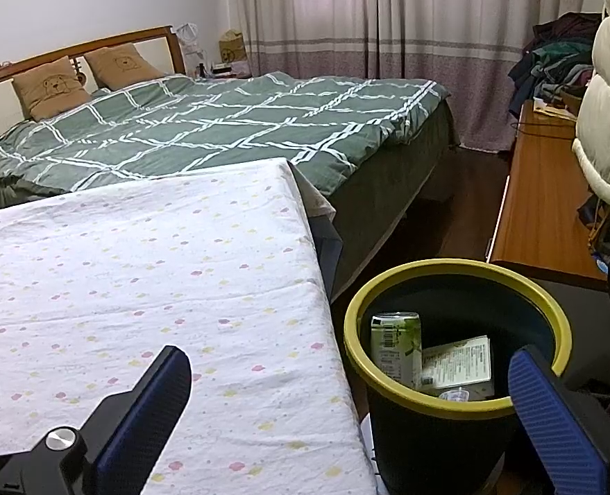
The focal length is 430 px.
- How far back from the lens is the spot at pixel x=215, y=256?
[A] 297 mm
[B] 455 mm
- [B]
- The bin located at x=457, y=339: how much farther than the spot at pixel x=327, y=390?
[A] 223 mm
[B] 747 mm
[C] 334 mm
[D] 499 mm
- [A]
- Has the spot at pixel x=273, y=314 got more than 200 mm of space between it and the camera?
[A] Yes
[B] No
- [A]
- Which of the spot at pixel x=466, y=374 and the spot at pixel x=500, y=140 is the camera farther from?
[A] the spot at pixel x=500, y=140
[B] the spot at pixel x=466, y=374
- [A]
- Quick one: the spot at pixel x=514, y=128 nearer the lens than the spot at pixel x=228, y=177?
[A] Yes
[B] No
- [B]
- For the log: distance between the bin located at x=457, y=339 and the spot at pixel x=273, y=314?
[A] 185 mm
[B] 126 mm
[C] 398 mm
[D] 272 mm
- [D]
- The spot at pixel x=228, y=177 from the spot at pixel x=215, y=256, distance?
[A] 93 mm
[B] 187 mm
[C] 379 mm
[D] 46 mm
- [B]
